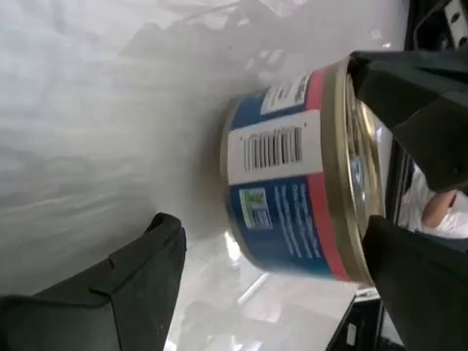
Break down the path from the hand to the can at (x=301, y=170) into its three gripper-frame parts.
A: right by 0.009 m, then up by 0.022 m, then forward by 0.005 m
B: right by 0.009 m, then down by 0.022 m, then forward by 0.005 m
A

